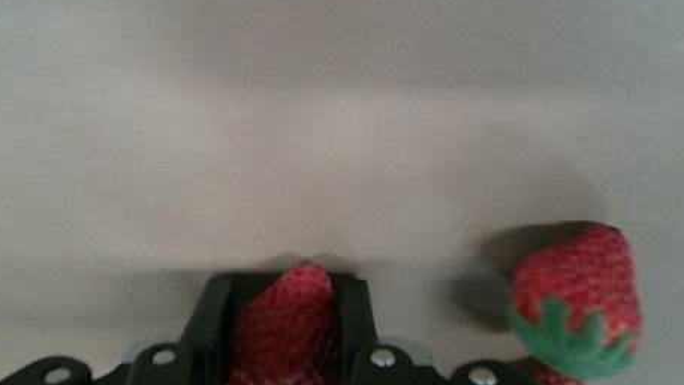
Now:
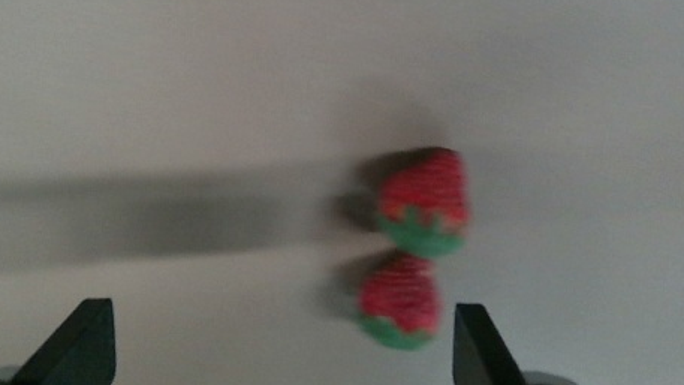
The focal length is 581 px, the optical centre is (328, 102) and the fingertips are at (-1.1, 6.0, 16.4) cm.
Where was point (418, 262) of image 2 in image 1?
[563, 382]
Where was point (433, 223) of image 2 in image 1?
[586, 328]
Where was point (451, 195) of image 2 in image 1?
[613, 289]
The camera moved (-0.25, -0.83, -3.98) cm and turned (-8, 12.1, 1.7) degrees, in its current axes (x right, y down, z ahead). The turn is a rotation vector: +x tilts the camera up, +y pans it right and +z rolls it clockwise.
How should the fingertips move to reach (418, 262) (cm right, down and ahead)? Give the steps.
Same point in image 1: (563, 382)
Lens distortion: small, but the shift is too small to rely on once the turn is undone
Estimated depth ≈ 21.7 cm
Right of the camera = (x − centre x) × depth ÷ focal length = (418 − 328) × 21.7 ÷ 581 = 3.4 cm
Down from the camera = (y − centre y) × depth ÷ focal length = (262 − 102) × 21.7 ÷ 581 = 6.0 cm
Offset = (right, down, depth) − fingertips = (3.4, 6.0, 21.7) − (-1.1, 6.0, 16.4) = (4.5, 0.0, 5.3) cm
Would closing now pinch that exact spot? no
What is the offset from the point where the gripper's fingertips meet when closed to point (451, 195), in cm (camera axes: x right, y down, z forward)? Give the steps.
Same point in image 1: (613, 289)
Lens distortion: small, but the shift is too small to rely on once the turn is undone
Estimated depth ≈ 20.1 cm
Right of the camera = (x − centre x) × depth ÷ focal length = (451 − 328) × 20.1 ÷ 581 = 4.3 cm
Down from the camera = (y − centre y) × depth ÷ focal length = (195 − 102) × 20.1 ÷ 581 = 3.2 cm
Offset = (right, down, depth) − fingertips = (4.3, 3.2, 20.1) − (-1.1, 6.0, 16.4) = (5.4, -2.8, 3.7) cm
Would closing now pinch that exact spot? no
